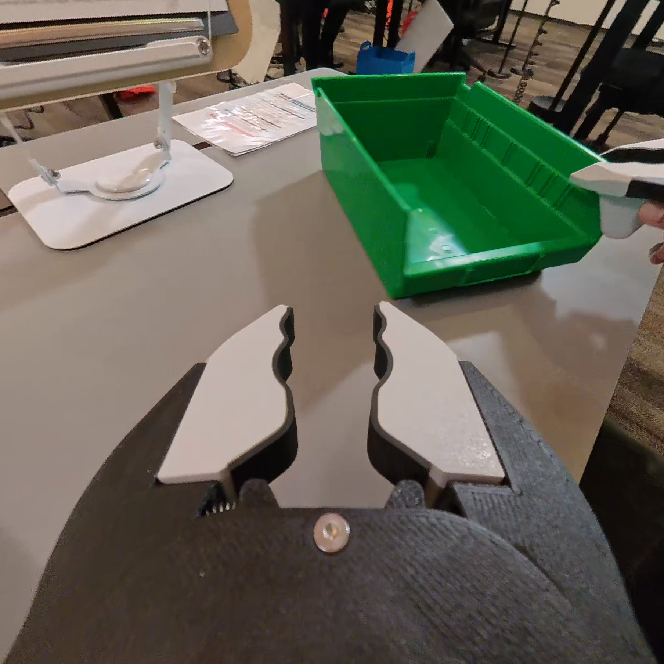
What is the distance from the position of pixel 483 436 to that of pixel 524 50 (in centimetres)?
554.5

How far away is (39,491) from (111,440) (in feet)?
0.14

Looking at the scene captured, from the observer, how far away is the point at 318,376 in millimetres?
241

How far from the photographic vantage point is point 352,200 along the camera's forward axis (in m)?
0.32

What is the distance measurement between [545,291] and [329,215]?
25.7 cm

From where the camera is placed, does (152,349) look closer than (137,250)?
Yes

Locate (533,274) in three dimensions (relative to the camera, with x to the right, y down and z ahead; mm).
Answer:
(222, -63, 321)

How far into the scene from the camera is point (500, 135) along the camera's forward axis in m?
0.35

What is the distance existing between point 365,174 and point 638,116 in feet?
13.01

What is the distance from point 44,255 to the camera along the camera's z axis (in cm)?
30.7

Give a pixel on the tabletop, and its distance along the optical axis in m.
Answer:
(137, 321), 0.265 m

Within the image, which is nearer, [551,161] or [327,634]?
[327,634]

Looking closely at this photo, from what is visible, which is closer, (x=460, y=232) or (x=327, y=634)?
(x=327, y=634)

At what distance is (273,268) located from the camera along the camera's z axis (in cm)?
31.1

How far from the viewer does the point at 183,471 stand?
64 millimetres

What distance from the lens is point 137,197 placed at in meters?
0.36

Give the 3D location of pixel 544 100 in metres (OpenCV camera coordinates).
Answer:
(1.794, -1.950, 2.447)

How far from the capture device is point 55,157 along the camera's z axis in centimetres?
41.6
